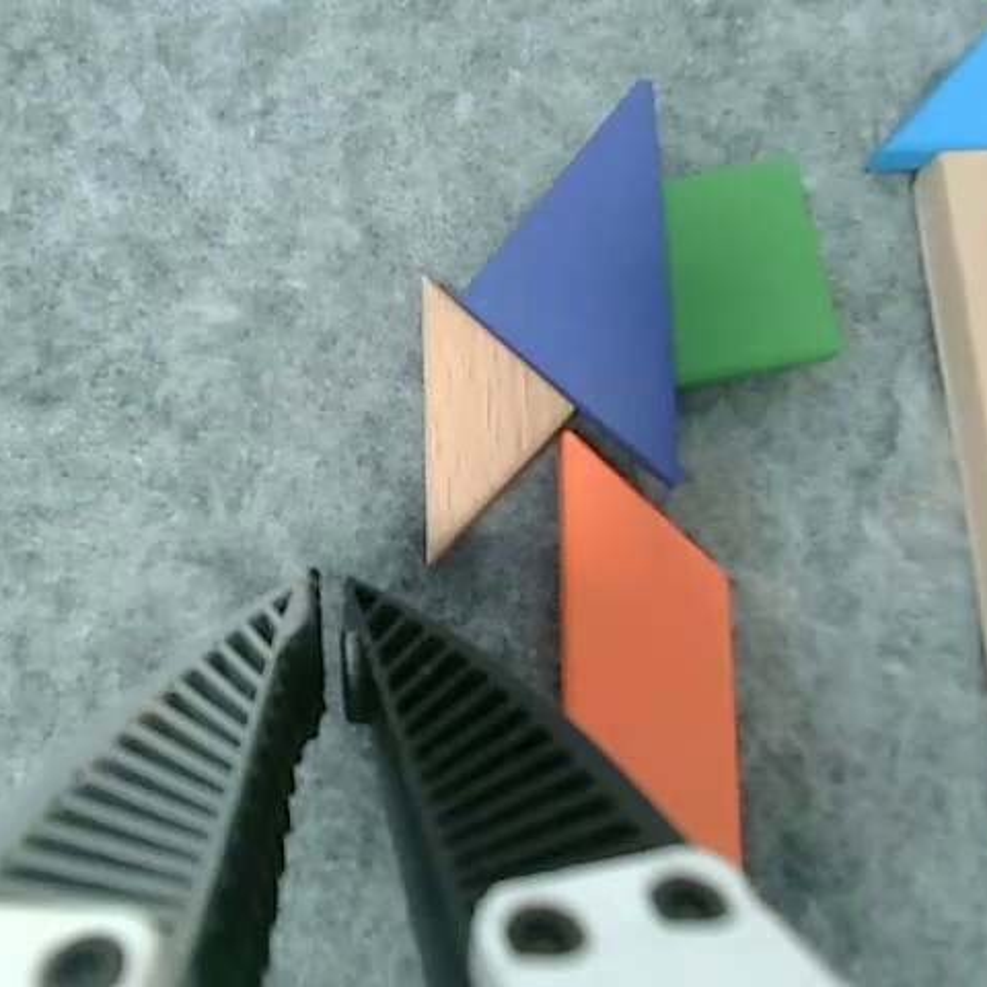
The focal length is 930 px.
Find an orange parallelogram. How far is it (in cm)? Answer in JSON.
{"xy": [650, 638], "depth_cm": 12.8}
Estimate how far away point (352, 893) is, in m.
0.135
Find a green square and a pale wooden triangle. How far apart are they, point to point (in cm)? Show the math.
Green square: at (747, 272), depth ~ 14.3 cm
Pale wooden triangle: at (471, 412), depth ~ 13.5 cm
Gap in the image plane ~ 4.8 cm
Depth gap = 14.3 - 13.5 = 0.8 cm
Straight-line distance = sqrt(gap in the image plane**2 + depth gap**2) = sqrt(4.8**2 + 0.8**2) = 4.9 cm
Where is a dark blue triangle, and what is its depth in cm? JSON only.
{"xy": [599, 311], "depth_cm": 13.6}
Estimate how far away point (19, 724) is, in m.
0.136
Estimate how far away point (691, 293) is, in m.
0.142
